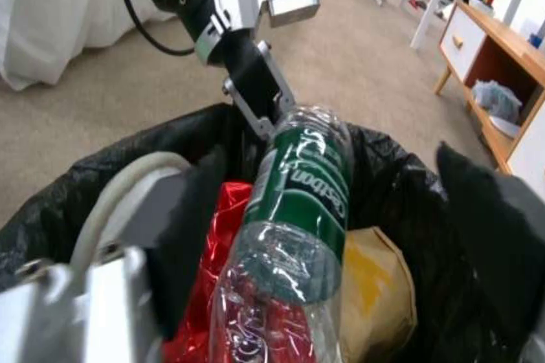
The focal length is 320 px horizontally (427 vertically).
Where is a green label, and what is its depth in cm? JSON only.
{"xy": [300, 191], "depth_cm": 15.9}
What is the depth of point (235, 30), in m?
0.230
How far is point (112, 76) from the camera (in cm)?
88.7
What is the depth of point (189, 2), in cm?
23.2
